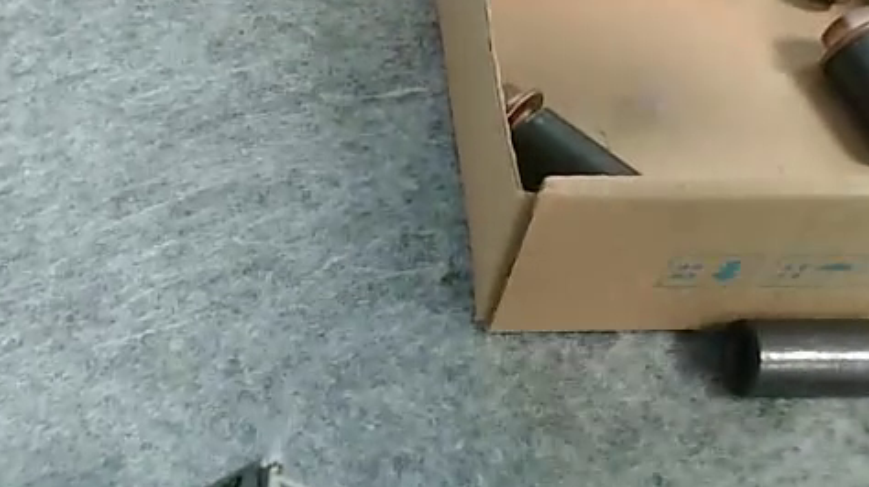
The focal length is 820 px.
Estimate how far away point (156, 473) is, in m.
0.187
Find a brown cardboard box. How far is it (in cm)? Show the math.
Location: (668, 33)
Endpoints: (455, 125), (849, 121)
Span in the image = sqrt((849 - 455)^2 + (125 - 121)^2) = 394 px
Actual span: about 11.1 cm
Distance = focal length * actual span / span in the image = 820 * 11.1 / 394 = 23.1 cm
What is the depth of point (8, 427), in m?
0.193
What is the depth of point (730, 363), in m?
0.194
